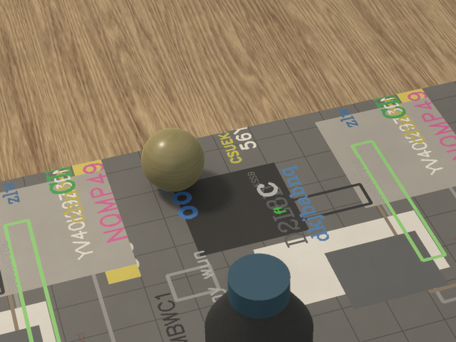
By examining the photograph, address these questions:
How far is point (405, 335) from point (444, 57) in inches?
58.94

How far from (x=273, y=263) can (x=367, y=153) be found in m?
0.257

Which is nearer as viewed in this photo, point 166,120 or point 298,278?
point 298,278

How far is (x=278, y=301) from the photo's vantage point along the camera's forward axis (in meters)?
0.503

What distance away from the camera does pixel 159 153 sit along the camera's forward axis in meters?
0.701

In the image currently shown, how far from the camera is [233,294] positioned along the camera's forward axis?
19.87 inches

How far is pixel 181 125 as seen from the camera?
1929 mm

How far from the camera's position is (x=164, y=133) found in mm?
709

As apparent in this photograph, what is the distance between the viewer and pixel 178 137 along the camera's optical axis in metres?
0.705

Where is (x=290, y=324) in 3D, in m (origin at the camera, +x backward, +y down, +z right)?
(-0.516, 0.074, 0.030)

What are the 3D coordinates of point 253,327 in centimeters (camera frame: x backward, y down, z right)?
(-51.0, 7.4, 1.2)

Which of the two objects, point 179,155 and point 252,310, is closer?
point 252,310

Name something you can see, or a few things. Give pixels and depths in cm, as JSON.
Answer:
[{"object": "ball", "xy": [172, 159], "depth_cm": 69.9}]

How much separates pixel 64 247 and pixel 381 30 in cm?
153.5

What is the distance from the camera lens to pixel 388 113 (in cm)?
78.5

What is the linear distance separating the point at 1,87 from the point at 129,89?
243 millimetres

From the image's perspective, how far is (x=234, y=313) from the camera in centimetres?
51.3

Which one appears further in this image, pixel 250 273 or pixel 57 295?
pixel 57 295
